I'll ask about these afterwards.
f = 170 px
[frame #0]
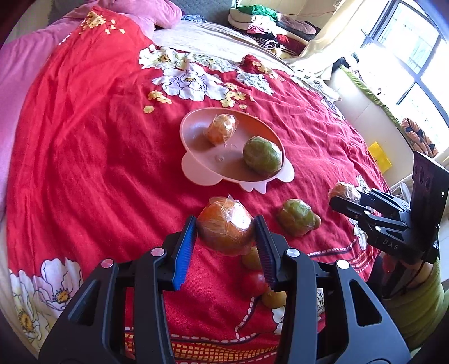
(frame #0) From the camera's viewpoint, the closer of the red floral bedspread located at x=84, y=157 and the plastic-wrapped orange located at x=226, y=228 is the plastic-wrapped orange.
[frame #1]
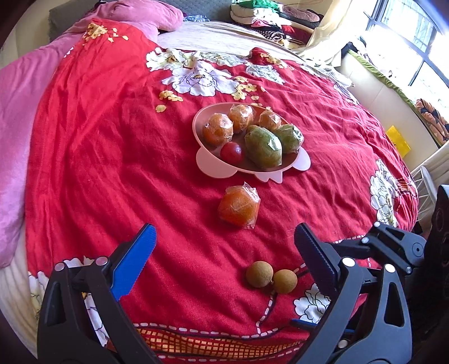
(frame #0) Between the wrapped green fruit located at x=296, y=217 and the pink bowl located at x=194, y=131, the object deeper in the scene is the pink bowl.
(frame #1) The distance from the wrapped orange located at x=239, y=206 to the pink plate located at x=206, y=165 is 58 millimeters.
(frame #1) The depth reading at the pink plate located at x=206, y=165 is 183 millimeters.
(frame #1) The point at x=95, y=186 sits 156 millimeters from the camera.
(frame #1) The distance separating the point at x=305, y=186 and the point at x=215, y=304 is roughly 177 millimeters.
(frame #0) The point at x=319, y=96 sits 538 millimeters from the camera.
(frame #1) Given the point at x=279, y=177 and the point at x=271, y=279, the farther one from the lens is the point at x=279, y=177.
